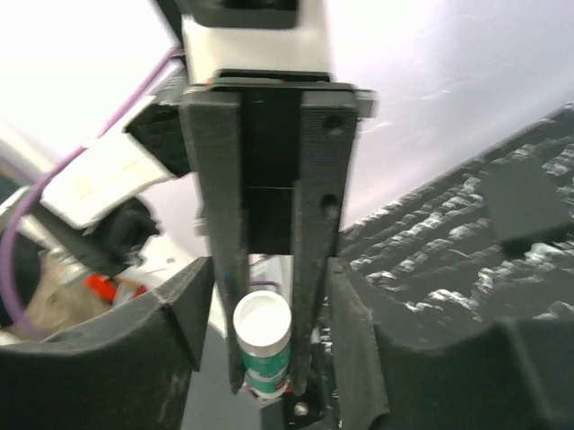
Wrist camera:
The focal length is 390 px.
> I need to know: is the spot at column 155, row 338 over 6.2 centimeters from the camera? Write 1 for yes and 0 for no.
1
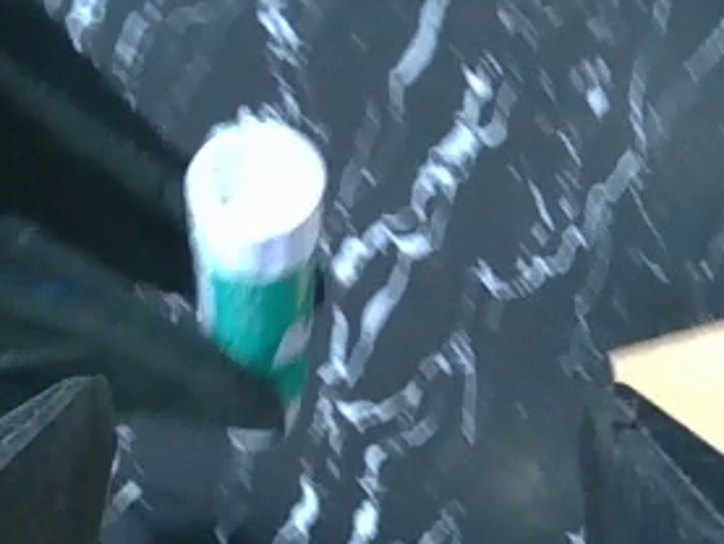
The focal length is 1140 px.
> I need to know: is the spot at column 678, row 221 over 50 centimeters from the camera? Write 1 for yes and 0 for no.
0
